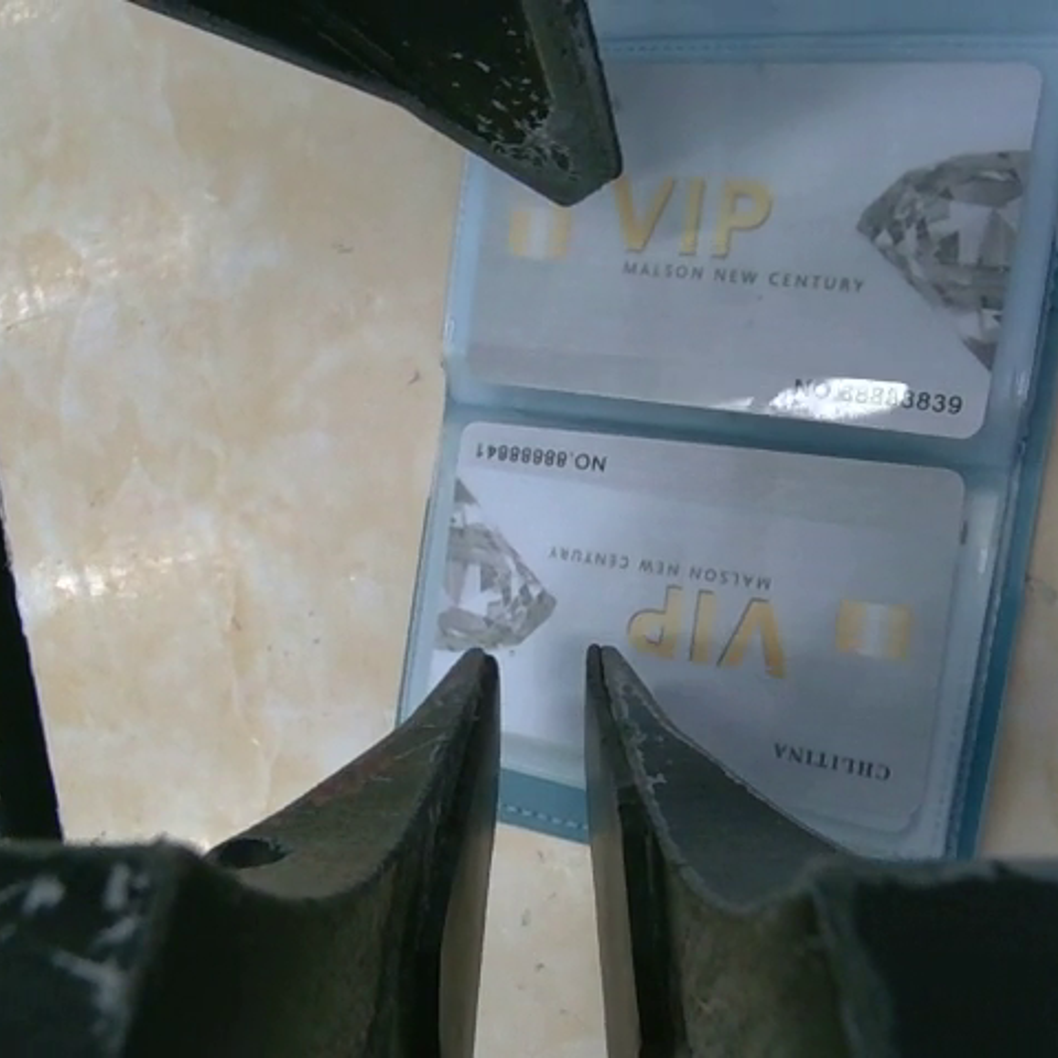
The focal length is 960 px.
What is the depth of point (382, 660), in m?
0.193
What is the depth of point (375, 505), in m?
0.192
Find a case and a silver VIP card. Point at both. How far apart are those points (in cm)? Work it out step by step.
Case: pixel (750, 340), depth ~ 15.1 cm
Silver VIP card: pixel (770, 281), depth ~ 14.9 cm
Difference across the image ~ 0.9 cm
Depth difference = 15.1 - 14.9 = 0.2 cm
Straight-line distance = sqrt(difference across the image**2 + depth difference**2) = sqrt(0.9**2 + 0.2**2) = 0.9 cm
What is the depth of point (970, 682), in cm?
14.5
